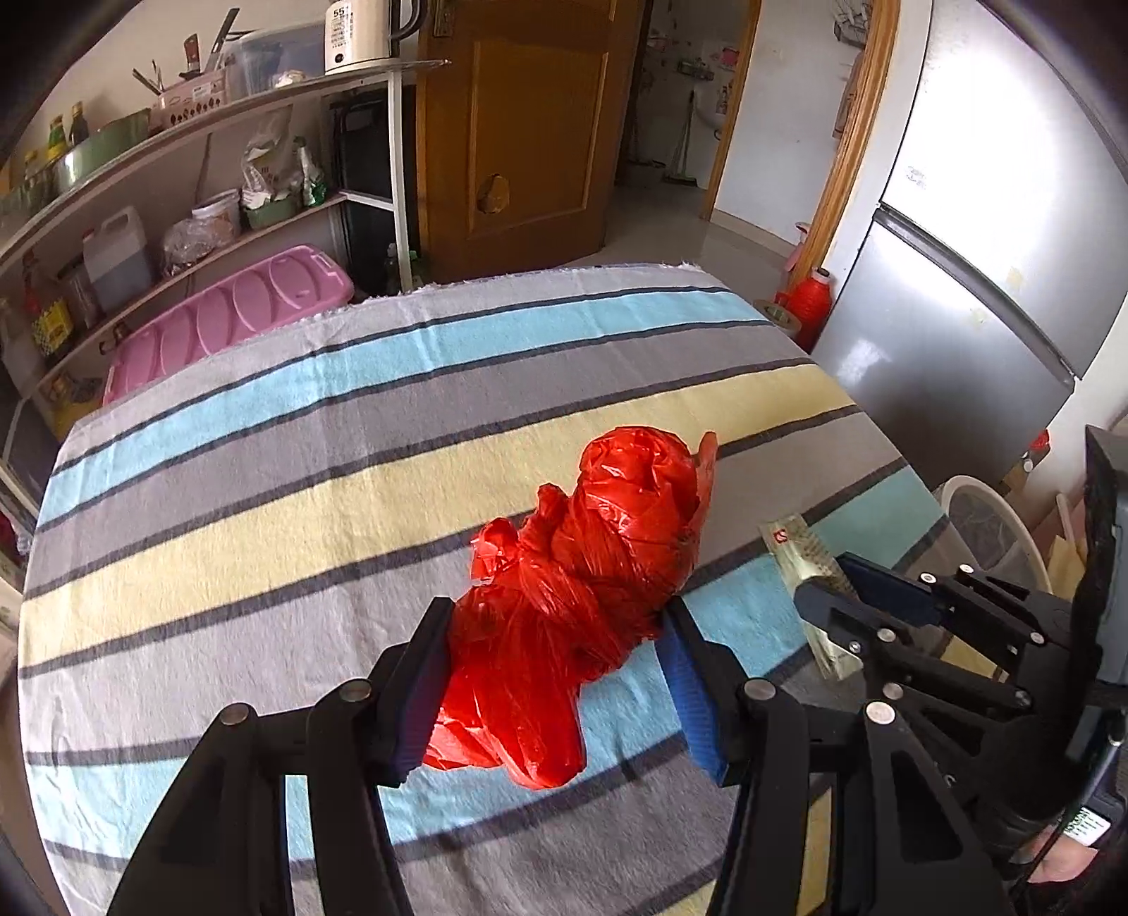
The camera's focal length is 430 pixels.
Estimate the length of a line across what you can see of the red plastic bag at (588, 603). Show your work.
True size ~ 5.3 cm
Edge pixels: (471, 572), (659, 623)
Apparent size = sqrt((659 - 471)**2 + (623 - 572)**2) = 195 px
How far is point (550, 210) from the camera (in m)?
1.179
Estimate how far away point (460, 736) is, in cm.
9.1
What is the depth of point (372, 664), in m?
0.133
